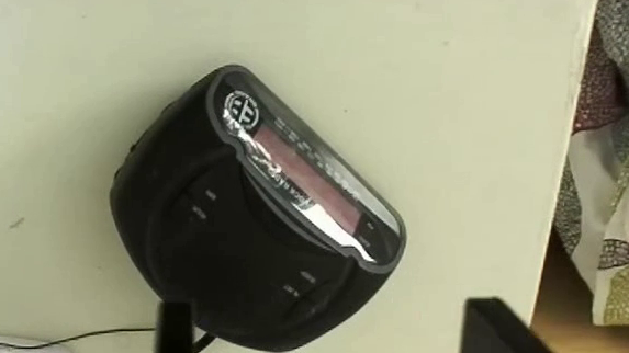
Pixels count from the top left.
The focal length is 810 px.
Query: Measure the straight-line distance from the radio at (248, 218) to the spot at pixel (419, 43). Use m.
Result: 0.119 m
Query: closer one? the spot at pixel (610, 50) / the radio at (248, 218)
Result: the radio at (248, 218)
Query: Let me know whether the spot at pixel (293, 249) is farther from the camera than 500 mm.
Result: no
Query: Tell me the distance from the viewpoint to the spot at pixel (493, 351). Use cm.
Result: 15.6 cm
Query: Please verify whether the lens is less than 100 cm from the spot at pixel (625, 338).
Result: yes
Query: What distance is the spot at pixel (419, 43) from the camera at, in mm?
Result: 403 mm
